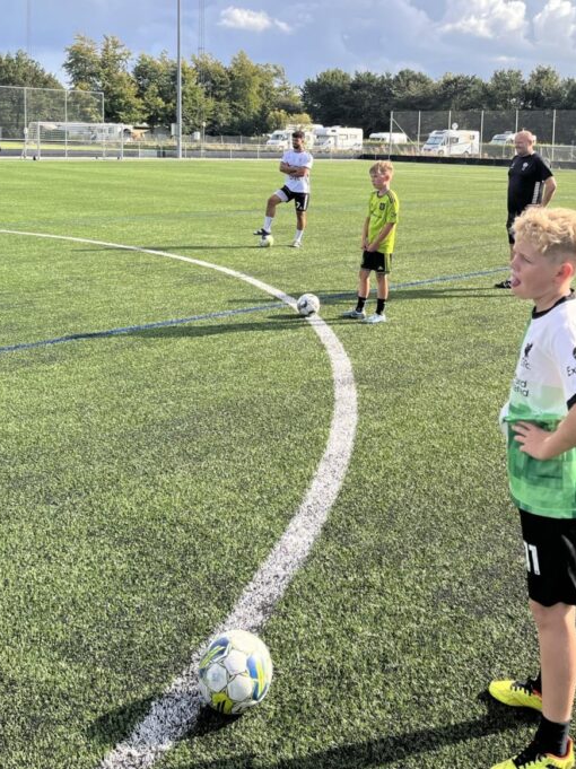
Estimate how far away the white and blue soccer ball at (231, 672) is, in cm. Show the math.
Endpoints: (235, 629), (235, 715)
True size ≈ 28.7 cm
Apparent size = 715 - 629 = 86 px
Focal length ≈ 780 px
Depth = focal length · true size / apparent size = 780 · 28.7 / 86 = 260.3 cm
